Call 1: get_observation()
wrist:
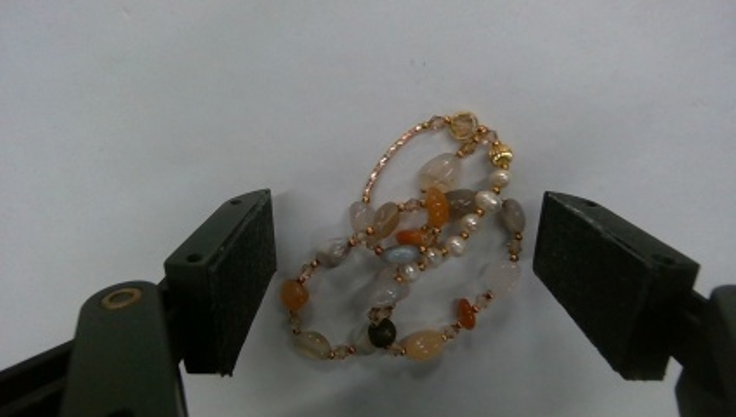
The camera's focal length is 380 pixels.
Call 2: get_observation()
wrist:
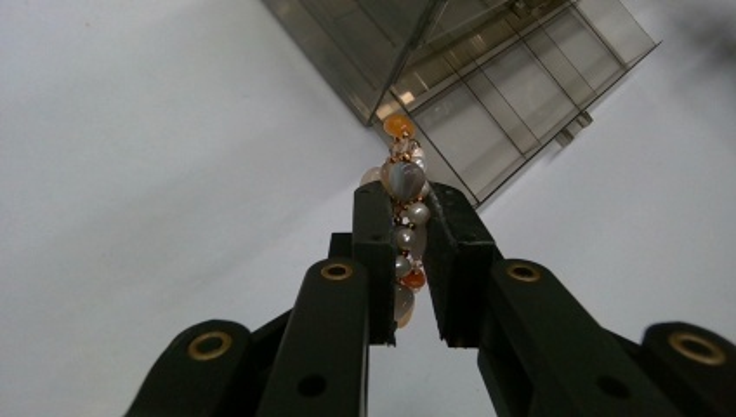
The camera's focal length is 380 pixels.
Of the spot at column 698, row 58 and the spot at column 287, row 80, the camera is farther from the spot at column 698, row 58.
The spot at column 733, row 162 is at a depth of 312 mm.
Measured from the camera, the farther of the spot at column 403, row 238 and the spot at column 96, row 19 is the spot at column 96, row 19.
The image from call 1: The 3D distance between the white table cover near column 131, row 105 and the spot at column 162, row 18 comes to 25 mm.
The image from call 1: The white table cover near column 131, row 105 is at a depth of 105 mm.
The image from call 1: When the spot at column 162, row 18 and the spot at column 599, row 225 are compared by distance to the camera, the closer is the spot at column 599, row 225.
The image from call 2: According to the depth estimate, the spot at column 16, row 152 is 181 mm from the camera.
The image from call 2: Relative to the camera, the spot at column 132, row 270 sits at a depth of 179 mm.
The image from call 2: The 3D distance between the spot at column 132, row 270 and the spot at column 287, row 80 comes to 134 mm.
